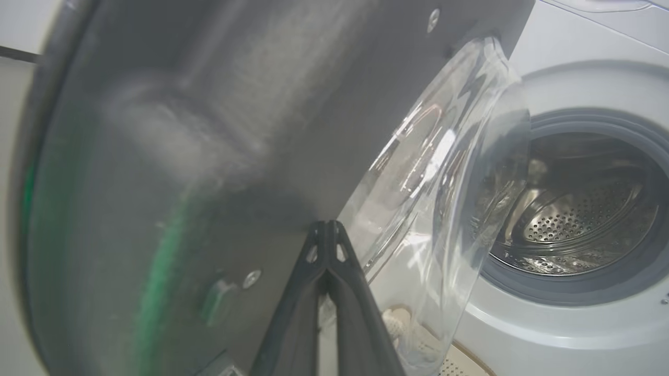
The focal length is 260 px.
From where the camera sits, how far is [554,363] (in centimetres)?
44.2

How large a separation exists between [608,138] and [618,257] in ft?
0.667

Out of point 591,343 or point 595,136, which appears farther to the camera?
point 591,343

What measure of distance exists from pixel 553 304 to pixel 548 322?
3.9cm

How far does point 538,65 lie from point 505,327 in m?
0.455

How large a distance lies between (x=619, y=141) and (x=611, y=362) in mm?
364

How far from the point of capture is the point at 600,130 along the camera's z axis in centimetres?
32.9

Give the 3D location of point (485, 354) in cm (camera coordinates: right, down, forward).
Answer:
(30.8, 34.5, 51.1)

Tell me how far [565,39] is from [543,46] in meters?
0.023

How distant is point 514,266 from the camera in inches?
18.62

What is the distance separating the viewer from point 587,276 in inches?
16.10

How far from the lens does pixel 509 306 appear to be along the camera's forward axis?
1.556 feet

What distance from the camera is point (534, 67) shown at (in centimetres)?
34.2

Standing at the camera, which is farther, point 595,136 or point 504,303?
point 504,303

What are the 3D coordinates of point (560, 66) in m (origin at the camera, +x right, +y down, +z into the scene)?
(0.298, -0.154, 0.327)

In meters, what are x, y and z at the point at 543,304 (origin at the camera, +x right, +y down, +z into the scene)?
(0.370, 0.213, 0.443)

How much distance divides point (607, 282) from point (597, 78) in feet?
1.024

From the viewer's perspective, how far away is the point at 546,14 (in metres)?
0.318

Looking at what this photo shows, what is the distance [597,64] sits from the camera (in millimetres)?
306

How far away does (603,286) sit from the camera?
15.25 inches
